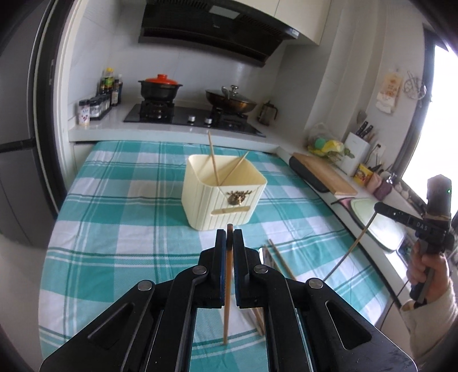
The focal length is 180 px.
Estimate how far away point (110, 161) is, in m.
0.496
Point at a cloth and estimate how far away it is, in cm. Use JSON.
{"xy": [114, 229], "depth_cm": 31.5}
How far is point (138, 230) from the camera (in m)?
0.337
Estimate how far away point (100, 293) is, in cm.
20.1
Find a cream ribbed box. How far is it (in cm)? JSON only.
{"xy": [220, 197], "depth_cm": 34.4}
